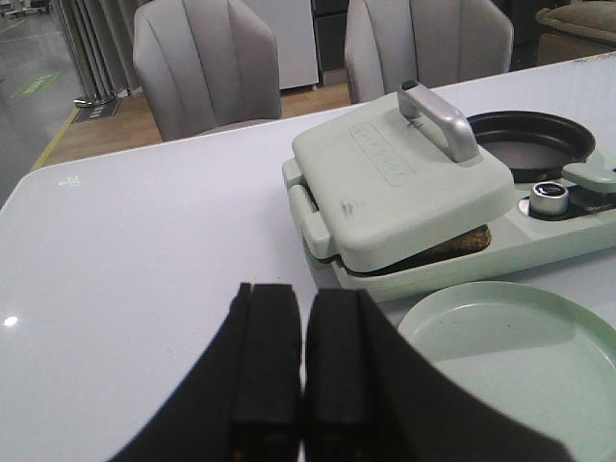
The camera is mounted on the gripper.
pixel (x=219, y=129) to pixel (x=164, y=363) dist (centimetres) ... 136.9
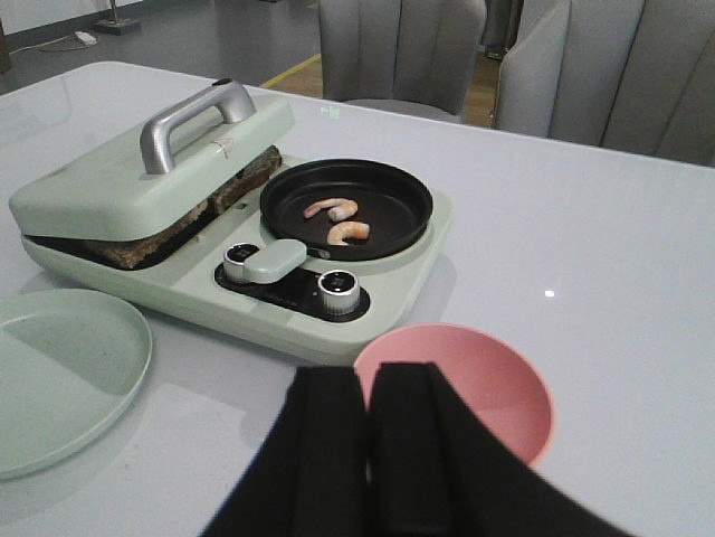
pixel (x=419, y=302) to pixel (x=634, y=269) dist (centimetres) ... 23.8
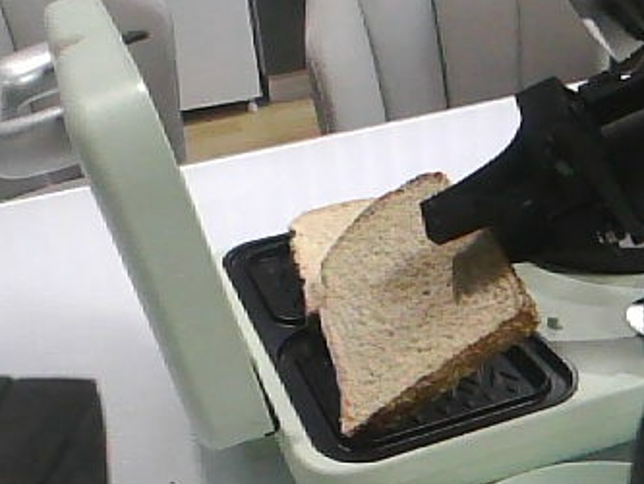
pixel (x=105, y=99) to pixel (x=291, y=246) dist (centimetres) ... 26.3
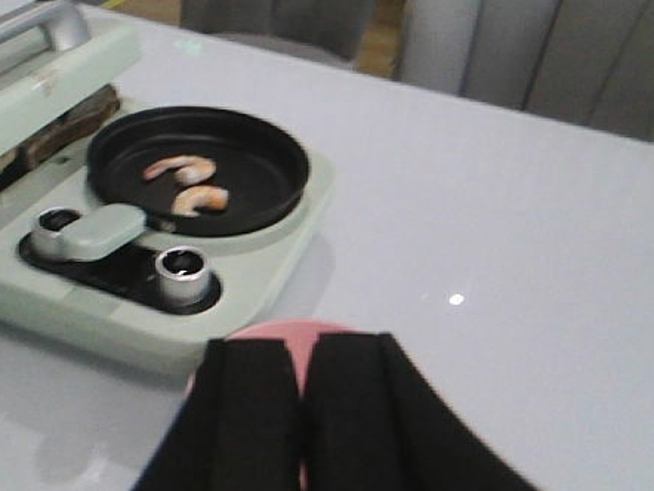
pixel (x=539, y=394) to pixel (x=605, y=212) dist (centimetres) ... 27.8
